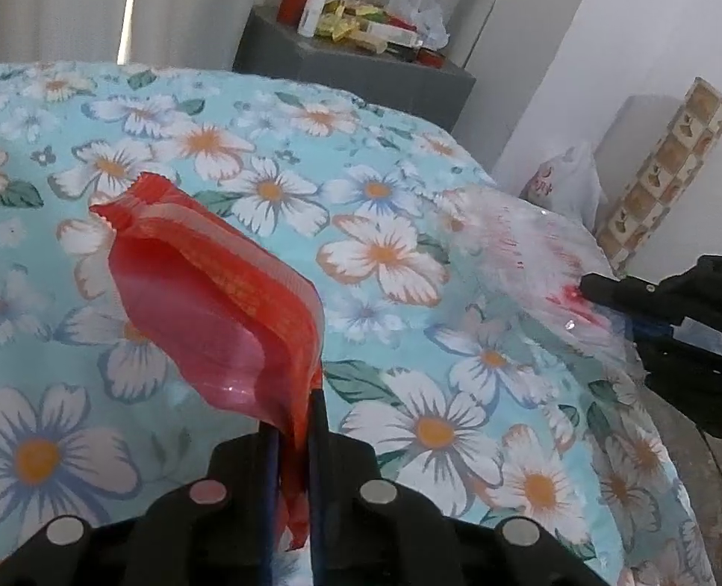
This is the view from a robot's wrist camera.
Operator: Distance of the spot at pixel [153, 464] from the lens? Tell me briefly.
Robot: Along the camera's viewing axis, the spot at pixel [153, 464] is 0.135 m out.
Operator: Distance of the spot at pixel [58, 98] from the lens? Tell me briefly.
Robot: Along the camera's viewing axis, the spot at pixel [58, 98] is 0.260 m out.
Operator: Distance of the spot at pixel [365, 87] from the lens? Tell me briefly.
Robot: Along the camera's viewing axis, the spot at pixel [365, 87] is 0.959 m out.
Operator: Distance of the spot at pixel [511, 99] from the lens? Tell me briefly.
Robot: Along the camera's viewing axis, the spot at pixel [511, 99] is 1.213 m out.
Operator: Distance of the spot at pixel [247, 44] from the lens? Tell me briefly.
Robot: Along the camera's viewing axis, the spot at pixel [247, 44] is 0.957 m out.
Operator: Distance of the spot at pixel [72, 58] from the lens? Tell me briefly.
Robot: Along the camera's viewing axis, the spot at pixel [72, 58] is 0.747 m out.
